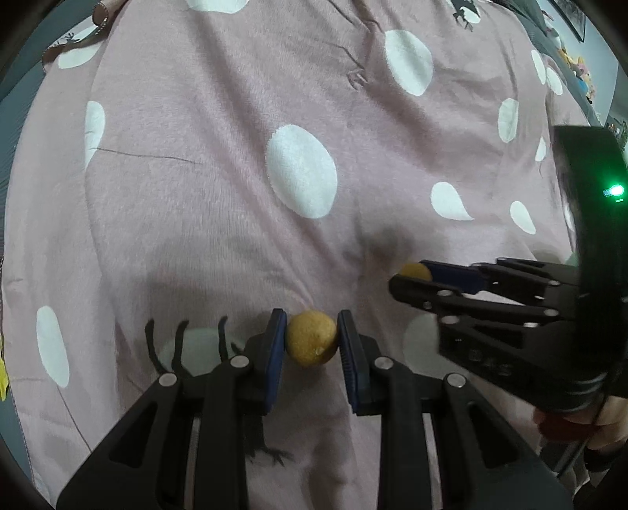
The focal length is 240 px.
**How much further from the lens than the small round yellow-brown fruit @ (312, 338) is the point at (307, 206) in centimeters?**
7.2cm.

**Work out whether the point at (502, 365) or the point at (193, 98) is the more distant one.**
The point at (193, 98).

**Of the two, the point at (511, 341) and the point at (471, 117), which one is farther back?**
The point at (471, 117).

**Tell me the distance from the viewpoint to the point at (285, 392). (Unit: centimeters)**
11.7cm.

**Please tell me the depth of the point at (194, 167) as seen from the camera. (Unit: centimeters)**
13.2cm.

